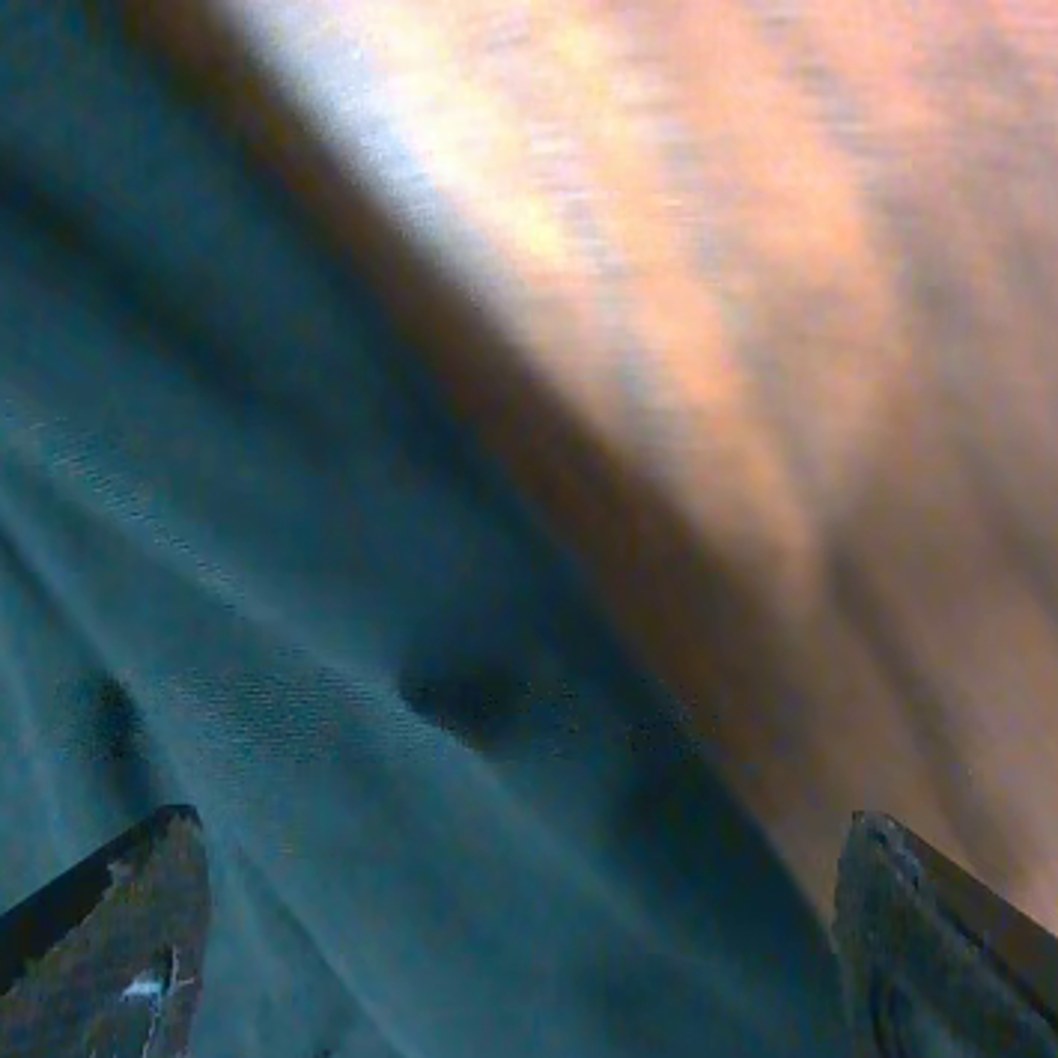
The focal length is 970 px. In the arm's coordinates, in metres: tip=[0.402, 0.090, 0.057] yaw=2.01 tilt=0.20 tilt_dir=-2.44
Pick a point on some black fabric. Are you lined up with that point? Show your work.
Black fabric: at (58, 534)
Spot straight below the gripper: (544, 656)
Gap right in the image ≈ -0.082 m
Gap up in the image ≈ 0.018 m
Image right, in the arm's axes = (cos(yaw), sin(yaw)) = (cos(2.01), sin(2.01)) = (-0.425, 0.905)
Image up, in the arm's axes = (-sin(yaw), cos(yaw)) = (-0.905, -0.425)
Move = gap right × image right + gap up × image up = -0.082 × (-0.425, 0.905) + 0.018 × (-0.905, -0.425) = (0.019, -0.082) m
Goal = tip + move = (0.402, 0.090) + (0.019, -0.082) = (0.421, 0.008) m
Distance to move = √(0.019² + (-0.082)²) = 0.084 m
Lined up (within 0.02 m)? 0.084 ≥ 0.02, so no
